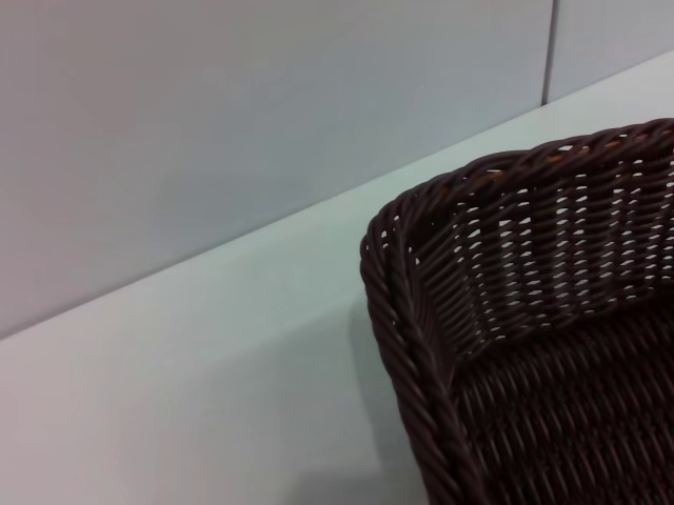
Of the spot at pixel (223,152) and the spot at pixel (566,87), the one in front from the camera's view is the spot at pixel (223,152).
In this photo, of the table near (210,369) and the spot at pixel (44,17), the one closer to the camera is the spot at pixel (44,17).
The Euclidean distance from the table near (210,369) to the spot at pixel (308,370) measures 2.6 in.
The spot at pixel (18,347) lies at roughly 18.4 in from the camera.
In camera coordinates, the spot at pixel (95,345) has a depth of 17.9 in.
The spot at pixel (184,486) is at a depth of 14.7 in.
